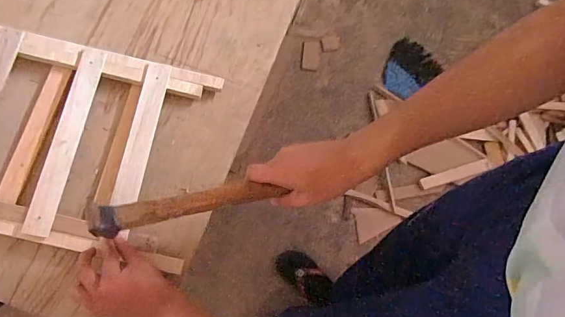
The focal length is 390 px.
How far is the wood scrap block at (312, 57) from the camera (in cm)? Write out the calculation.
Opposite edges: (313, 40), (310, 71)
Physical size ≈ 12.2 cm
Apparent size = √((313 − 310)² + (71 − 40)²) = 31 px
Depth = focal length × physical size / apparent size = 390 × 12.2 / 31 = 153.5 cm
